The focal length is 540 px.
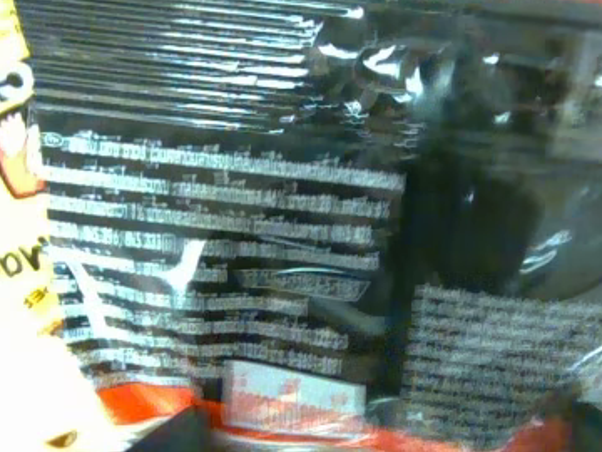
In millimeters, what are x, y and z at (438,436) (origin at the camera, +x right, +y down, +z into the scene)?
(23, 34, 85)

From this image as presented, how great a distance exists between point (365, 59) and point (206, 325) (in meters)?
0.045

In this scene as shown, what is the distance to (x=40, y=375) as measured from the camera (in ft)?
0.303

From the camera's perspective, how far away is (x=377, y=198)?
0.076 meters

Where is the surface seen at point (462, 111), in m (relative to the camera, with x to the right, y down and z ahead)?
(0.022, -0.015, 0.071)

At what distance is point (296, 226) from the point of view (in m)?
0.078

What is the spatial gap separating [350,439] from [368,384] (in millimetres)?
11

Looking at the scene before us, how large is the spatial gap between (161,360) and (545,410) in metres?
0.062

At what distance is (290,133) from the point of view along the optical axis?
7.5 cm

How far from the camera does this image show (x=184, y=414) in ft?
0.298

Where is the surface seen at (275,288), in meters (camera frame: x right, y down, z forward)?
(-0.003, 0.009, 0.082)

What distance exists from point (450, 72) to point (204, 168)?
0.036 metres

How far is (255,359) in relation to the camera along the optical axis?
0.086m

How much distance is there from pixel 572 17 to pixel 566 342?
4.7cm

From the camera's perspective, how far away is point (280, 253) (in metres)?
0.080

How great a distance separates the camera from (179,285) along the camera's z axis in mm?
83

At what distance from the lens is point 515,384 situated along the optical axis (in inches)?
3.20
